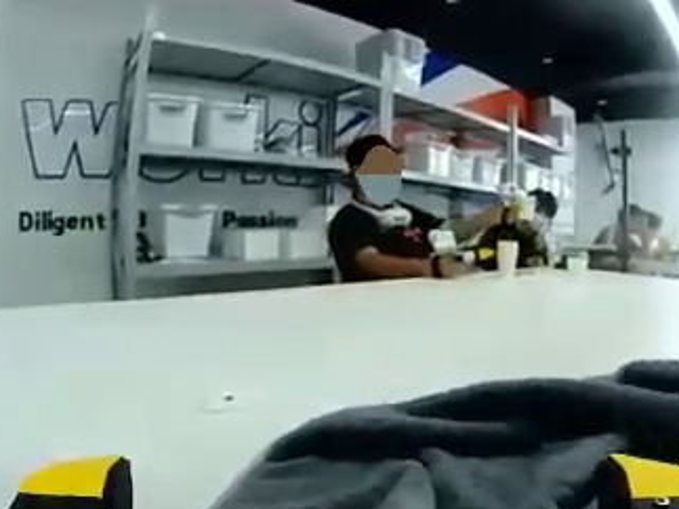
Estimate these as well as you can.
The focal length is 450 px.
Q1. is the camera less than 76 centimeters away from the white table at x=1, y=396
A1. Yes

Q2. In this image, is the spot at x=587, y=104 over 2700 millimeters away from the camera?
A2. Yes

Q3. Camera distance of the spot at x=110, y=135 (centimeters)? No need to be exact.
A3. Estimated at 228 centimeters.

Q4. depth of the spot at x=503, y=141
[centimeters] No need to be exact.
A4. Somewhere near 406 centimeters.

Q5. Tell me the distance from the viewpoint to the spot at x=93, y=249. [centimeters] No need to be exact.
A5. Its depth is about 228 centimeters.

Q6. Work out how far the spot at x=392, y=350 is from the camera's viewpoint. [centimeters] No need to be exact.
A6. 60 centimeters from the camera.

